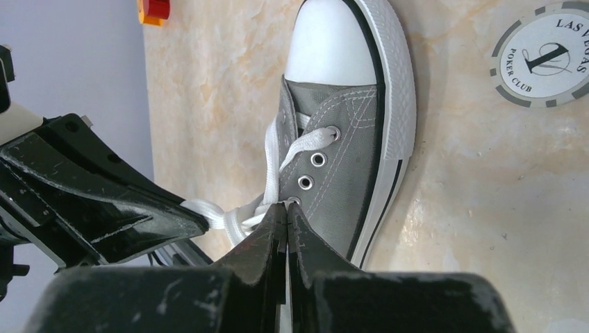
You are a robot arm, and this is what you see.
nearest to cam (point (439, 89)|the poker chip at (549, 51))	The poker chip at (549, 51).
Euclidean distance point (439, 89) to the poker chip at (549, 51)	0.05 metres.
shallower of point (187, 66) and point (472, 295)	Point (472, 295).
